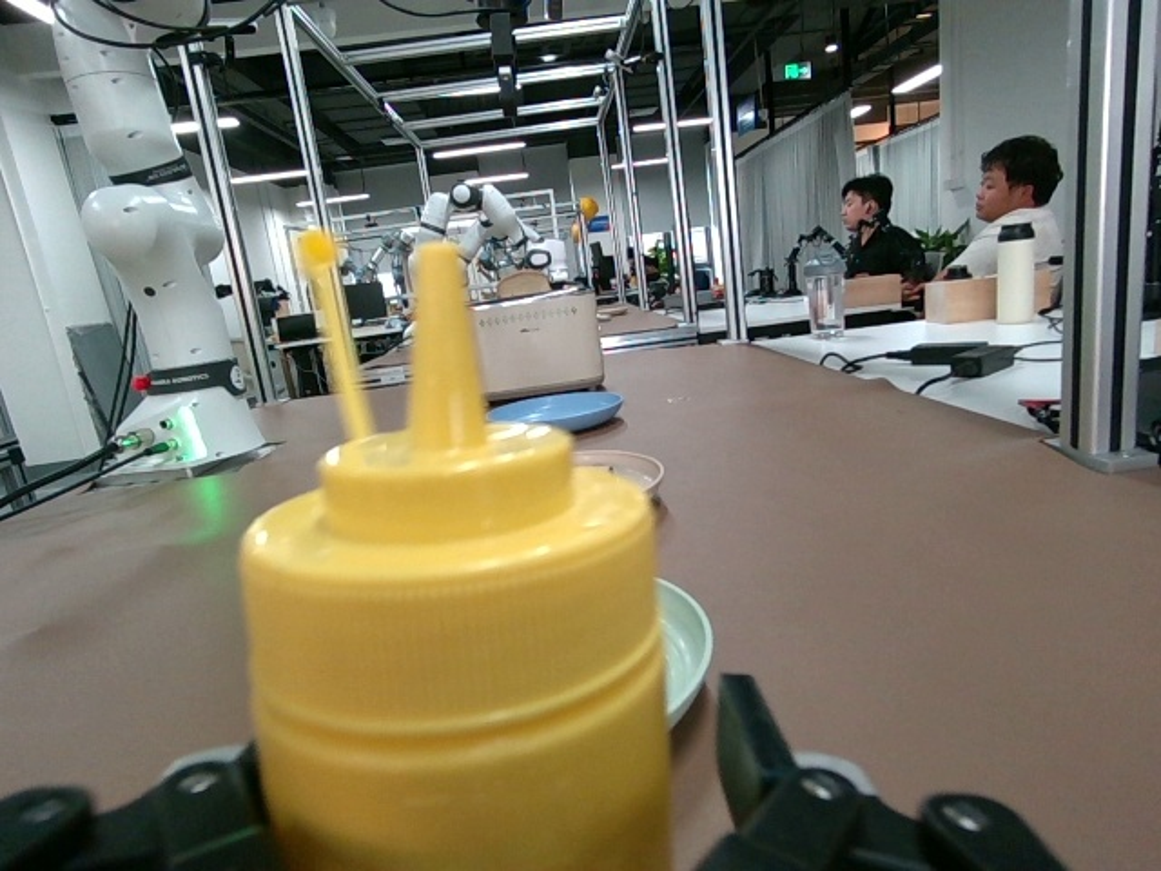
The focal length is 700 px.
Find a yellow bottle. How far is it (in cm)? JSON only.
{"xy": [458, 661], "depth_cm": 8.8}
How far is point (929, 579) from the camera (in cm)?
41.6
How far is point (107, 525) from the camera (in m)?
0.78
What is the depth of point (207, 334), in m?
1.02
